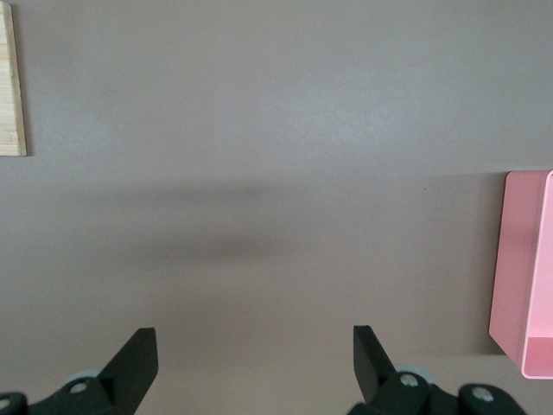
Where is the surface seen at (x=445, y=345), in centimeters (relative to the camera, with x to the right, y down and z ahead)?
(30.6, 25.1, 60.9)

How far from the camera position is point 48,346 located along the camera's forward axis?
24.78 inches

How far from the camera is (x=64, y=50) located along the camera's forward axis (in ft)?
1.777

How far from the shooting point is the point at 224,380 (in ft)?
2.073

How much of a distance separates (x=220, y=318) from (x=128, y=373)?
0.513m

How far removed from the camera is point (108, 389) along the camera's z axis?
112 mm

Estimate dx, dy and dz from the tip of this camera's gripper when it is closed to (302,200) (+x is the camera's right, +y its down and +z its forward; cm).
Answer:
(5.2, -7.5, 40.8)

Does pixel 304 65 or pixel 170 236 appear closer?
pixel 304 65

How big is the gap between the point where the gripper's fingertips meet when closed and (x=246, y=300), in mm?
455

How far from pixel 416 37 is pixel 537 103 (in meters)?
0.226

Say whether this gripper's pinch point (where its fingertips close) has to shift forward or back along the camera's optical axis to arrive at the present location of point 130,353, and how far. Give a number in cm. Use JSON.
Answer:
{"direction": "back", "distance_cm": 3.8}

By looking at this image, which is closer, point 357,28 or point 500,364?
point 357,28

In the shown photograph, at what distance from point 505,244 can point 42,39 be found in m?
0.833

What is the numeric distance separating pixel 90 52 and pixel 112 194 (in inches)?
9.21

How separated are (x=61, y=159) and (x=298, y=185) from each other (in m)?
0.409

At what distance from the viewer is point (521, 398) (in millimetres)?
622

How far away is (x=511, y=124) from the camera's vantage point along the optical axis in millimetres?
542

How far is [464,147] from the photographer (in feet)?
1.806

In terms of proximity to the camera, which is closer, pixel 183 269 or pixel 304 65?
pixel 304 65

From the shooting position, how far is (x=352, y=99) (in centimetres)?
54.3

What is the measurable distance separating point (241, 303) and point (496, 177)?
19.30 inches

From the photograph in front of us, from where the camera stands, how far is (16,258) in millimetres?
602

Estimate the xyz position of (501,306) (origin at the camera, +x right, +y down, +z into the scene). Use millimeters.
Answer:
(378, 165, 561)

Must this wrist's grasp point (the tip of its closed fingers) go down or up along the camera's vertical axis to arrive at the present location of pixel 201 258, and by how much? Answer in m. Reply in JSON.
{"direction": "down", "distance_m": 0.027}

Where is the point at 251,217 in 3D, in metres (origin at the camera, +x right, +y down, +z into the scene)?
(-0.048, 0.015, 0.579)
